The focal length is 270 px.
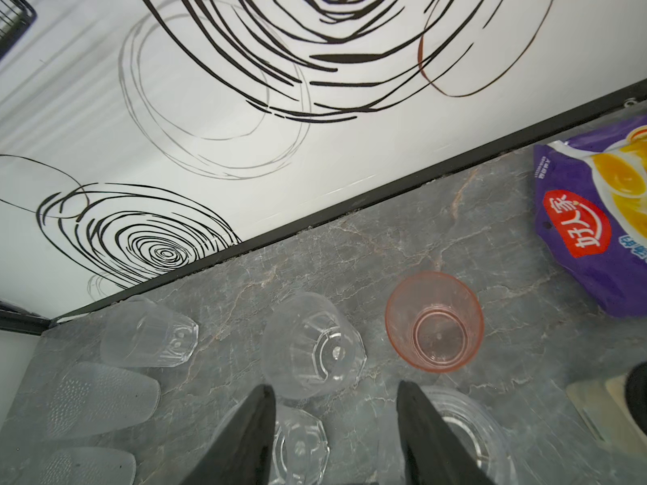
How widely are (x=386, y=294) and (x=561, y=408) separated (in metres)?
0.172

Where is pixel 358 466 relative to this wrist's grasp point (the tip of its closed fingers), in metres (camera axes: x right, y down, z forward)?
(0.031, 0.149, 0.163)

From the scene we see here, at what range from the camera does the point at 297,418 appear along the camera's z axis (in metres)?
0.302

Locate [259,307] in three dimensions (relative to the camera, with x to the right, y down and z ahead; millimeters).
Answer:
(-90, 87, 392)

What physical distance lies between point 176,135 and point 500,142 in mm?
410

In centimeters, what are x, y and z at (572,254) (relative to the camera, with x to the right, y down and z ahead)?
(22.5, 1.0, 23.6)

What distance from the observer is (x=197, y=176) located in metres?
0.387

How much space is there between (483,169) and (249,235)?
14.73 inches

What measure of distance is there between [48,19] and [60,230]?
0.336 m

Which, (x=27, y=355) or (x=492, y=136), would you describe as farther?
(x=27, y=355)

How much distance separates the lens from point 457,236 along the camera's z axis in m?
0.307

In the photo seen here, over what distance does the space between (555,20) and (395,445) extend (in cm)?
40.9

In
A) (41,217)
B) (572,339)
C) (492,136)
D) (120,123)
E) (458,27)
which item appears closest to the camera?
(572,339)

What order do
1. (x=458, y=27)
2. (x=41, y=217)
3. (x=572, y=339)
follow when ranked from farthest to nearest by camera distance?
(x=41, y=217) > (x=458, y=27) > (x=572, y=339)

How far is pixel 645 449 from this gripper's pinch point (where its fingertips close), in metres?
0.182

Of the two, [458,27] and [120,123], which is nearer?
[458,27]

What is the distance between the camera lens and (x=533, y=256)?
264 mm

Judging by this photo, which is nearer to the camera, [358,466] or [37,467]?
[358,466]

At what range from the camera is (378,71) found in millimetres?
284

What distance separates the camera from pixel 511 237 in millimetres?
281

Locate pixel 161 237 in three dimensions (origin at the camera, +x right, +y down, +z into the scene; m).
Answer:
(-0.283, -0.008, 0.488)

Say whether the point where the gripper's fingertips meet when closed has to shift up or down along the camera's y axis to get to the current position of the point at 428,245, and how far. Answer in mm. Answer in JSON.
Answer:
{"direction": "up", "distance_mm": 47}

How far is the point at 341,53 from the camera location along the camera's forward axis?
27.0 cm

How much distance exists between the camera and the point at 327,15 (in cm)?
24.5

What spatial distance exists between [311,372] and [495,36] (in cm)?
38.2

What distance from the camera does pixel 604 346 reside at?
215 mm

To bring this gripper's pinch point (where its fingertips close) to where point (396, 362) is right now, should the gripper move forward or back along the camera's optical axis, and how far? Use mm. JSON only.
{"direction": "forward", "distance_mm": 186}
